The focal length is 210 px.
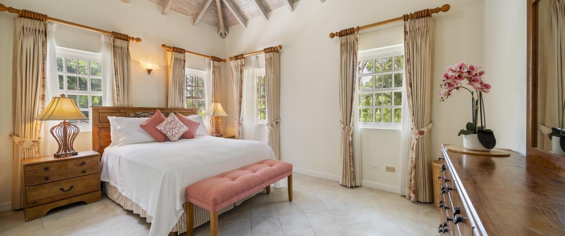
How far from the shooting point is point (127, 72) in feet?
11.3

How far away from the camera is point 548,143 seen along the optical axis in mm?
1105

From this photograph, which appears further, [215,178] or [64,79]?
[64,79]

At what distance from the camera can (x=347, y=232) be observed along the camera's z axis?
6.77 ft

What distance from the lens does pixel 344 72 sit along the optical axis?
129 inches

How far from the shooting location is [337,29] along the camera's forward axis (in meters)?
3.48

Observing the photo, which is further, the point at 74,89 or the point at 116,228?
the point at 74,89

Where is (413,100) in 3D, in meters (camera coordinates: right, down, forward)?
(1.70, -0.22, 2.75)

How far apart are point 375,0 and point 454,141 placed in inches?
87.0

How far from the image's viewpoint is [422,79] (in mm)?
2689

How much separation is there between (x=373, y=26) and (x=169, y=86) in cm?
367

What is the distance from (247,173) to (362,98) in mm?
2185

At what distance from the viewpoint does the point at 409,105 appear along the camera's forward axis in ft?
9.24

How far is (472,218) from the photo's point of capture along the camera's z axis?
0.62 meters

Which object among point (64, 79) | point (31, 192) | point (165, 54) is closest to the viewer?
point (31, 192)

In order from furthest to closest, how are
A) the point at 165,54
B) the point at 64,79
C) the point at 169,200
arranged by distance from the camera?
the point at 165,54 > the point at 64,79 > the point at 169,200

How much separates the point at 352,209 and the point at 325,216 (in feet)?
1.34

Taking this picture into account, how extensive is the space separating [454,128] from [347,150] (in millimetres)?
1355

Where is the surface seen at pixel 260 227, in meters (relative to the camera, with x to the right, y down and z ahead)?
(-0.23, 1.10, 2.16)

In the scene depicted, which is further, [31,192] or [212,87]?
[212,87]

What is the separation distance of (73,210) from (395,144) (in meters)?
4.19

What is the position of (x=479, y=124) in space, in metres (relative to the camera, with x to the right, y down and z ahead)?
(2.24, 0.08, 2.42)

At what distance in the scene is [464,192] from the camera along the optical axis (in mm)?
761
